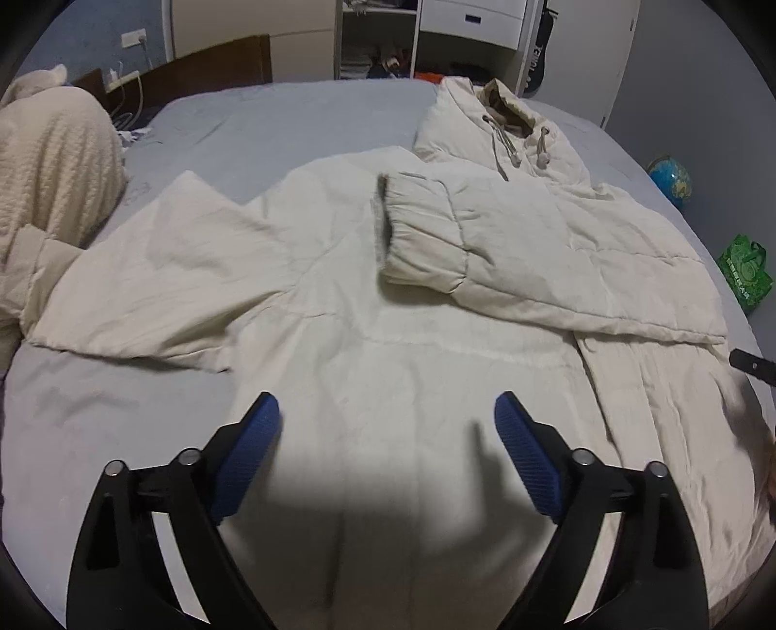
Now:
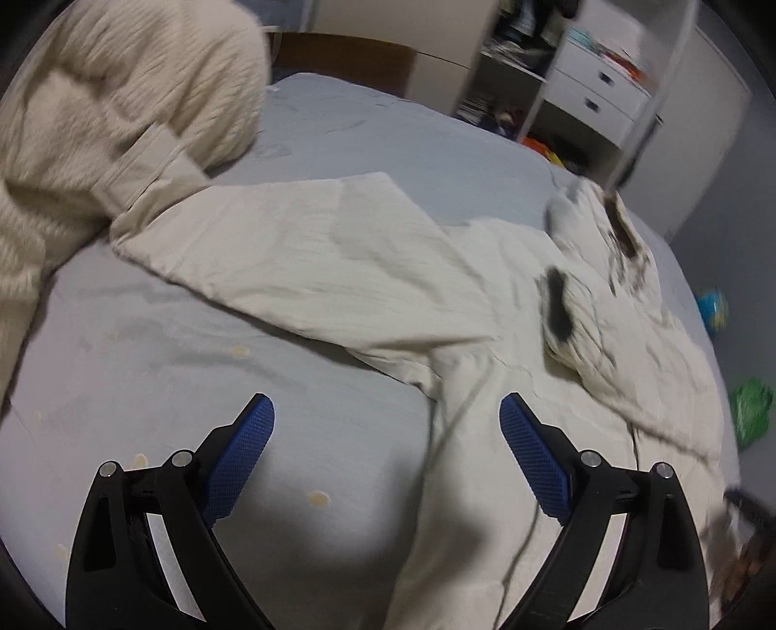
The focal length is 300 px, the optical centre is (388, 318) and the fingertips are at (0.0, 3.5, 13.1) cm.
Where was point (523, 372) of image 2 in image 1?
[328, 319]
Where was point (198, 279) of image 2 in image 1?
[70, 340]
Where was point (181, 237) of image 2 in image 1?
[60, 310]
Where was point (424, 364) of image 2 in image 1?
[229, 346]
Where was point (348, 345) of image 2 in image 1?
[147, 353]
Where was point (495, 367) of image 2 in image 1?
[285, 324]
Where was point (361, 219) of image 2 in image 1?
[165, 226]
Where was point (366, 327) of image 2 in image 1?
[160, 329]
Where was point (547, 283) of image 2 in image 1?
[379, 197]
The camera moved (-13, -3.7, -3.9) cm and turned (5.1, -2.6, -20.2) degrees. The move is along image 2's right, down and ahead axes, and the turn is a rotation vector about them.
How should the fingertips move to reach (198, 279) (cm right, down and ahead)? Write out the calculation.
In image 1: (70, 340)
Lens distortion: too large to triangulate
Estimated depth: about 21.9 cm
Right of the camera: about -16.3 cm
Down from the camera: about -3.3 cm
Offset = (right, down, depth) - fingertips = (-16.3, -3.3, 21.9) - (0.0, 3.5, 13.1) = (-16.3, -6.8, 8.8) cm
Would the fingertips close on that exact spot? no
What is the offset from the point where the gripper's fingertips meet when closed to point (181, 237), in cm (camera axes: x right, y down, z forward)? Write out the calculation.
In image 1: (60, 310)
Lens distortion: too large to triangulate
Estimated depth: about 23.9 cm
Right of the camera: about -20.7 cm
Down from the camera: about -8.1 cm
Offset = (right, down, depth) - fingertips = (-20.7, -8.1, 23.9) - (0.0, 3.5, 13.1) = (-20.7, -11.6, 10.8) cm
Would the fingertips close on that exact spot? no
